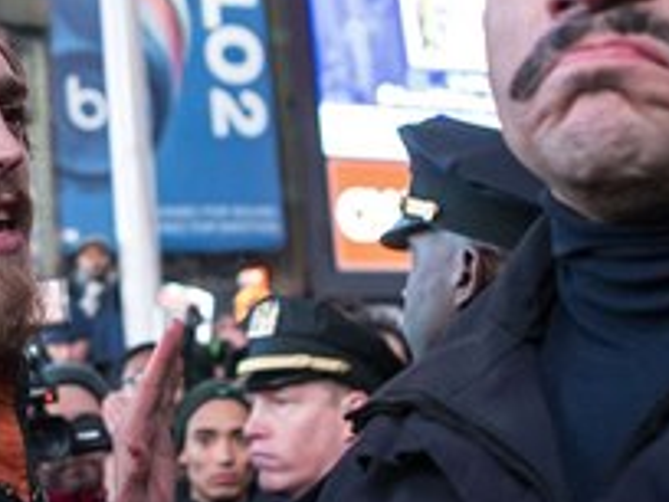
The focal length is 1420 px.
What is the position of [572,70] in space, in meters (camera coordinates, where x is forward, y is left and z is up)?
(1.82, -0.29, 0.23)

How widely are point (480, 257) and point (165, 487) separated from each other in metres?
1.14

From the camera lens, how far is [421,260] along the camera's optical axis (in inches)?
150

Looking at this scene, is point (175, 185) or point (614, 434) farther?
point (175, 185)

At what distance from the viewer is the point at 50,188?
1862 cm

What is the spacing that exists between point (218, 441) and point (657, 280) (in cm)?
364

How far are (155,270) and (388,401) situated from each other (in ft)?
23.4

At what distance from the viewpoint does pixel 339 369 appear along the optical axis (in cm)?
492

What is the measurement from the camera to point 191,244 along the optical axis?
1796 centimetres

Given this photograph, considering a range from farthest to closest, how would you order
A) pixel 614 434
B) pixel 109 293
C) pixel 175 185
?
1. pixel 175 185
2. pixel 109 293
3. pixel 614 434

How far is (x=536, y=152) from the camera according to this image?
6.16 ft

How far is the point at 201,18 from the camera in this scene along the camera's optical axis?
18351 mm

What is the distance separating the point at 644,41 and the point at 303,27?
13.5 metres

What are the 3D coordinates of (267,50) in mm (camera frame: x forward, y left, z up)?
(18992, 914, 2686)

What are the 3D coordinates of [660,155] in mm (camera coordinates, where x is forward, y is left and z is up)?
(1802, -397, 118)

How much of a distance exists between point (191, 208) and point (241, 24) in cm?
263

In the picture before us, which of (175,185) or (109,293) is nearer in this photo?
(109,293)

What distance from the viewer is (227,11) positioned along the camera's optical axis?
732 inches

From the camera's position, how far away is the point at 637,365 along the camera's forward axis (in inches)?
76.3

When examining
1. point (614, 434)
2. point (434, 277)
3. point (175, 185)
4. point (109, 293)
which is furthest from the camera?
point (175, 185)

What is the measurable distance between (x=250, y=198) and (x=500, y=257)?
1500cm

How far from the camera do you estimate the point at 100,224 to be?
18.6 m
